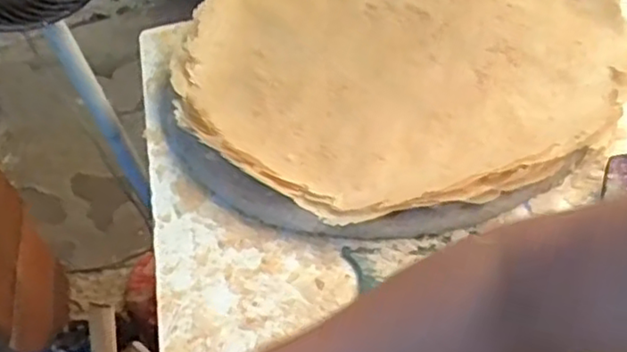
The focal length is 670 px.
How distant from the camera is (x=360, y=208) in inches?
29.93

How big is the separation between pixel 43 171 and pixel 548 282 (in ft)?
6.00

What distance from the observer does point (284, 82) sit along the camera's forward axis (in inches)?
36.68

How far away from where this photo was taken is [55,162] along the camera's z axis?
1.96 m

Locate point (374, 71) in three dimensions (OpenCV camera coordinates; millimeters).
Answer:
(84, -144, 909)

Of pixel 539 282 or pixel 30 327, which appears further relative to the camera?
pixel 30 327

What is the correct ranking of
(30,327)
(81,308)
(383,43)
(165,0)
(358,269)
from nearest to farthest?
1. (358,269)
2. (383,43)
3. (30,327)
4. (81,308)
5. (165,0)

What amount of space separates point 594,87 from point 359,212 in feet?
1.14

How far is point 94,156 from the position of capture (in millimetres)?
1923

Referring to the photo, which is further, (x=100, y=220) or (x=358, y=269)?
(x=100, y=220)

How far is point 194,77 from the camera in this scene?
37.49 inches

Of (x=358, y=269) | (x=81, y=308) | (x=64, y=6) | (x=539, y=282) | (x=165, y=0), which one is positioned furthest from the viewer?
(x=165, y=0)

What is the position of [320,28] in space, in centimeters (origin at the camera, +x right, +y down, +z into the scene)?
(1.1, -22.5, 101.6)

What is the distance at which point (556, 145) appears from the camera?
75.9 centimetres

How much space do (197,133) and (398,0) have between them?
1.230 feet

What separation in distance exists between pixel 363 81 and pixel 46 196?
127.5 cm

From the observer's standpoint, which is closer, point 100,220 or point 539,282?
point 539,282

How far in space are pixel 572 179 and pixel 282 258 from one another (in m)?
0.36

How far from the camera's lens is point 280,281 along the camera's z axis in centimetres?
76.5

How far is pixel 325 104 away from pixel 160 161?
23.1 centimetres

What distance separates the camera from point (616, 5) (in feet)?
3.00

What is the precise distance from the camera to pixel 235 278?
780mm

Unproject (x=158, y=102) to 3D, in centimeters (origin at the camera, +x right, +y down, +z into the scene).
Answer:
(-21.9, -10.5, 97.2)
